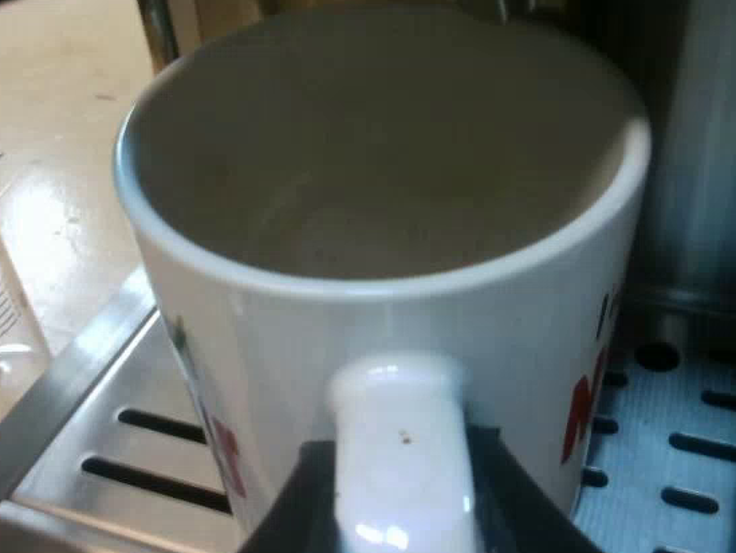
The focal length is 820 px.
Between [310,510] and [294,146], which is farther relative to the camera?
[294,146]

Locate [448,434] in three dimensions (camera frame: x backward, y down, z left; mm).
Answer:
(-99, 19, -10)

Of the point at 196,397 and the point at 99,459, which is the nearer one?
the point at 196,397

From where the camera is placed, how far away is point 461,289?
104 mm

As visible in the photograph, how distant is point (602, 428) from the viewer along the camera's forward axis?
0.198 meters

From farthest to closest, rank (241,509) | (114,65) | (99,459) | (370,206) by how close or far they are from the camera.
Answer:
(114,65) → (99,459) → (370,206) → (241,509)

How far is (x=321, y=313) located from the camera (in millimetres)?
105

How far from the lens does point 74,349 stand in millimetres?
240

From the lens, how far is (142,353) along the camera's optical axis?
23.1 cm

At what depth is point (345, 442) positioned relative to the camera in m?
0.099

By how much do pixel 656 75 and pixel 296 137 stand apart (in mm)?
83

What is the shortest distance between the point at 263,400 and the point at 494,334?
0.117ft

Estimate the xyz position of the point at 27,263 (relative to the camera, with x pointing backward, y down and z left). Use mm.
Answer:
(-359, -5, 145)

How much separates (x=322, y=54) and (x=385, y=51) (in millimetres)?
12

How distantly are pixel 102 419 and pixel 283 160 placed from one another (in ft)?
0.300

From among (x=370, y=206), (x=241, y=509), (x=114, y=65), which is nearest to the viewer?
(x=241, y=509)

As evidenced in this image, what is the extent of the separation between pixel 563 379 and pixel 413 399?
0.115 feet

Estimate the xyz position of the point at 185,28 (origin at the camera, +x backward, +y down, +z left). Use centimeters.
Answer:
(-21.4, -6.3, 4.6)

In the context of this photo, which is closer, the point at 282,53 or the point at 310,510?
the point at 310,510

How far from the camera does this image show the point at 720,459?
189 millimetres

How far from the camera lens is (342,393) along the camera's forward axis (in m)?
0.108

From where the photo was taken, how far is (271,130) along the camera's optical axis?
16.4 cm

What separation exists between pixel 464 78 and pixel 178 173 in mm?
58
